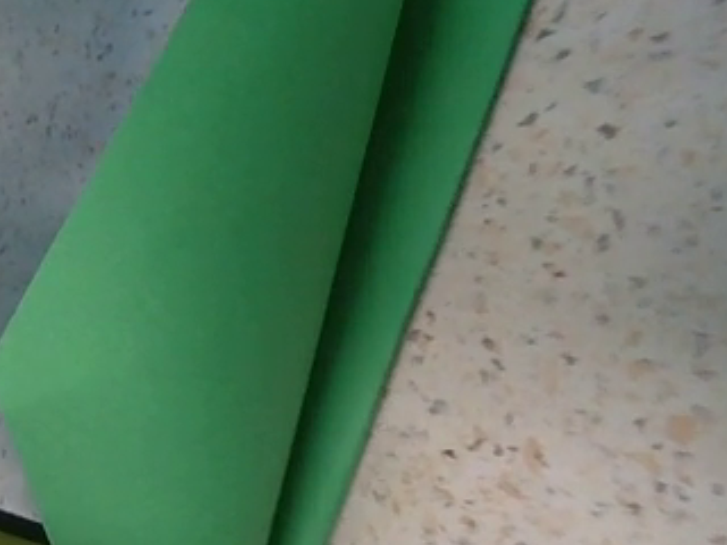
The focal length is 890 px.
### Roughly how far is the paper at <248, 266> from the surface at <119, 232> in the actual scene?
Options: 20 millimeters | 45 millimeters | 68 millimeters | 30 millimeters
20 millimeters

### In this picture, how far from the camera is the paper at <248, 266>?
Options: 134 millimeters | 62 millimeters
134 millimeters

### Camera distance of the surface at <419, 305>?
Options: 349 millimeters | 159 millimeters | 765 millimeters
159 millimeters

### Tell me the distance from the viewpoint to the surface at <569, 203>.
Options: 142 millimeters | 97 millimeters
142 millimeters

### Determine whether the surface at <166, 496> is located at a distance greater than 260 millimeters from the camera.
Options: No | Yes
No

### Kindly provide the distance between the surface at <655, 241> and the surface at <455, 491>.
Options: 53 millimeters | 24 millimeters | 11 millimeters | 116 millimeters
53 millimeters

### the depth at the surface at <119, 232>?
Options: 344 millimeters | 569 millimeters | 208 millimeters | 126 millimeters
126 millimeters

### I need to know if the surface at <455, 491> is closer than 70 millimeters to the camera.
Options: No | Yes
No

